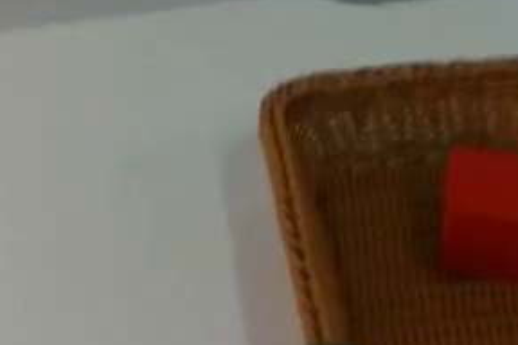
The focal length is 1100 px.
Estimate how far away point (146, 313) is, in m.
0.584
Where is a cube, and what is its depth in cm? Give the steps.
Position in the image: (491, 187)
Edges: (491, 279), (498, 151)
Span in the image = sqrt((498 - 491)^2 + (279 - 151)^2) = 128 px
True span ≈ 6.6 cm
Depth = focal length * true span / span in the image = 1100 * 6.6 / 128 = 56.7 cm
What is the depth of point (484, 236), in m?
0.556
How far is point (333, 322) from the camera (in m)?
0.516
